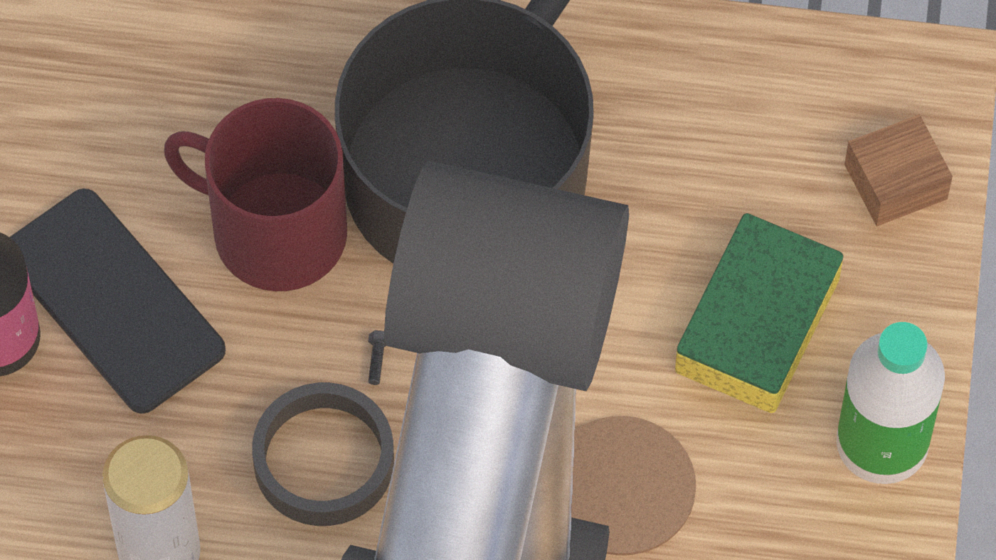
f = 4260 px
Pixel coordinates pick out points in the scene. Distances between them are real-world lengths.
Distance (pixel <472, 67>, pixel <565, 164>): 0.1 meters
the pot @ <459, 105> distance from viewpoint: 2.9 meters
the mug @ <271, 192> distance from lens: 2.9 meters
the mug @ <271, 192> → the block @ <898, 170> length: 0.4 meters
